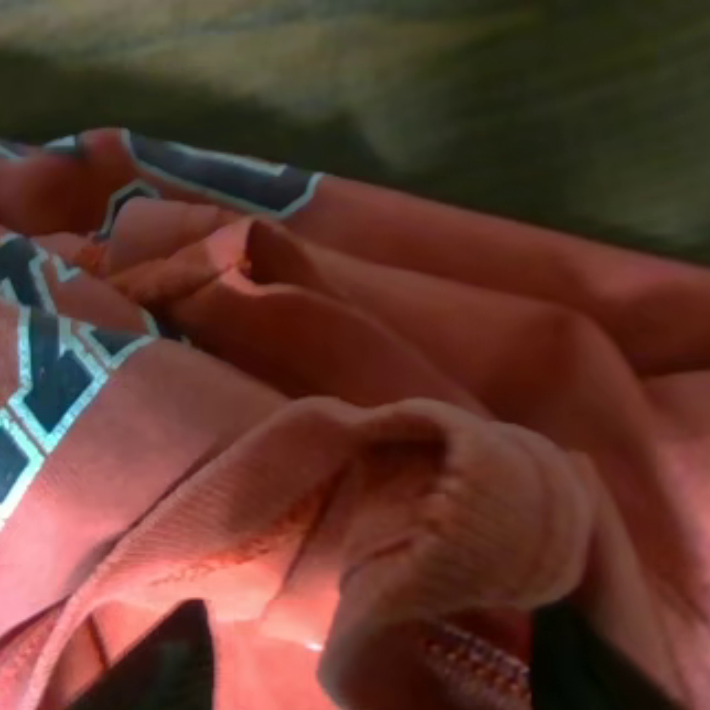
Left of the end effector or right of it, where's the red cloth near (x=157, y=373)?
Options: left | right
left
Vertical offset of the red cloth w.r.t. gripper axis, gripper frame.
Options: down by 30 mm | up by 30 mm
up by 30 mm
How much further along its pointing direction must the tool tip go to reach the level of the red cloth?
Options: 51 mm | 12 mm | 104 mm | 25 mm
25 mm
